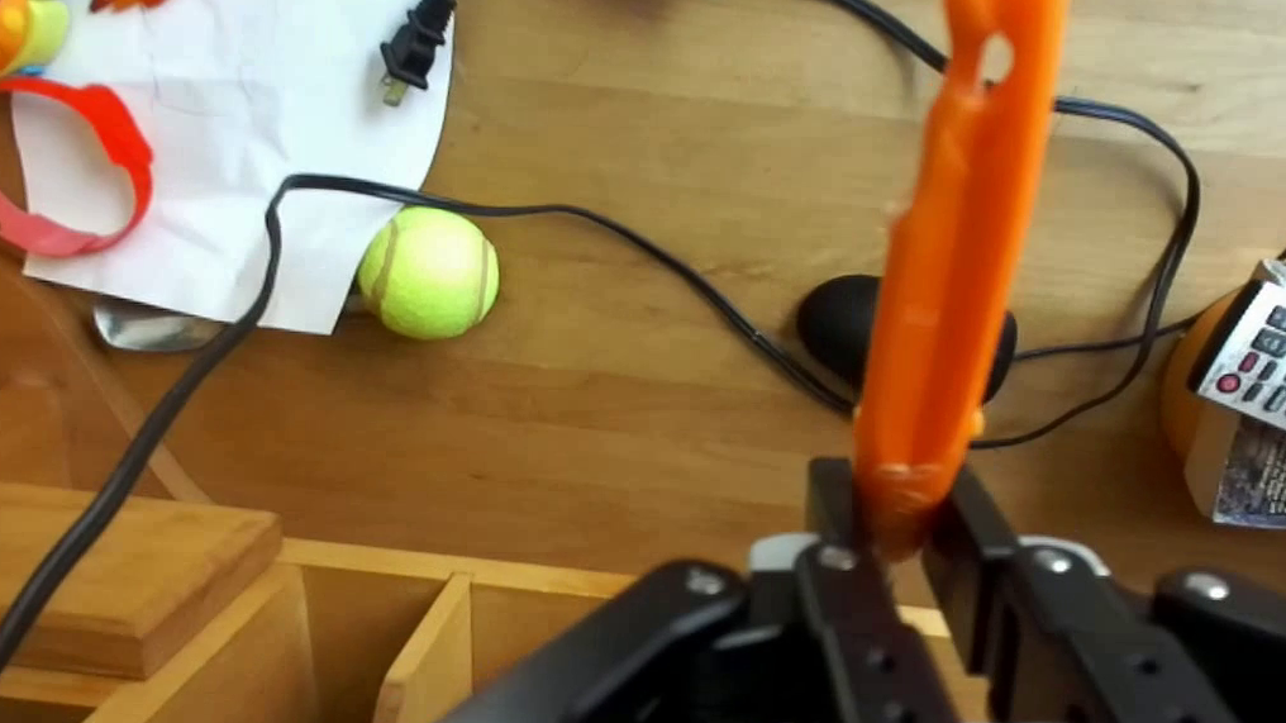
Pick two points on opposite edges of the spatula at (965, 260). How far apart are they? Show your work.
Actual size ≈ 1.7 cm
Edge pixels: (890, 245), (1014, 270)
Size in the image = sqrt((1014 - 890)^2 + (270 - 245)^2) = 126 px
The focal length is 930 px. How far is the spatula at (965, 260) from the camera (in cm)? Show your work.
Depth = focal length * actual size / size in the image = 930 * 1.7 / 126 = 12.5 cm
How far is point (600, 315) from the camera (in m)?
0.484
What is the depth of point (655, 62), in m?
0.436
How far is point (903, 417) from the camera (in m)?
0.142
